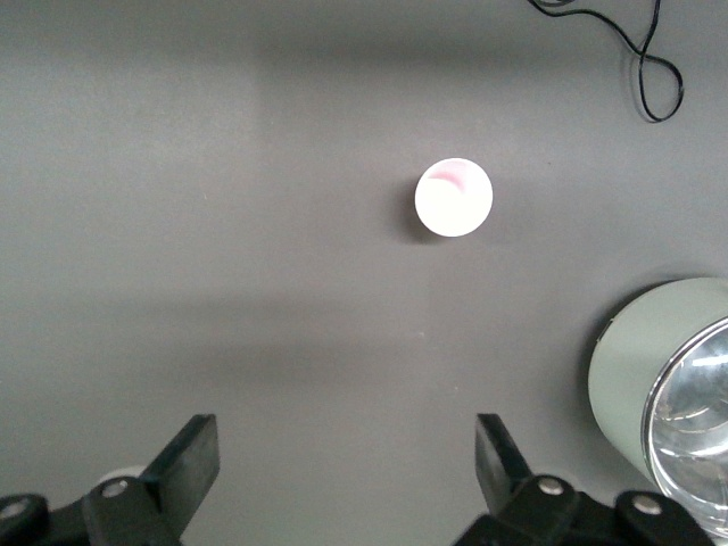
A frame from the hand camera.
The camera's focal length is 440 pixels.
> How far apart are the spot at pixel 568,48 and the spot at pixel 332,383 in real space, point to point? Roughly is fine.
~47 centimeters.
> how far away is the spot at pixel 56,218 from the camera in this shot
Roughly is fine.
~52 centimeters.
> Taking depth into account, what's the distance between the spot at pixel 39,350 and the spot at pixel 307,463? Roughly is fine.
~37 centimeters.
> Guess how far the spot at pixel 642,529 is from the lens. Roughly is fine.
~9 centimeters.
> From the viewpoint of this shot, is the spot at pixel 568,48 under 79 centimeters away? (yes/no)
Yes.
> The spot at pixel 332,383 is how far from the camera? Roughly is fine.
~55 centimeters.
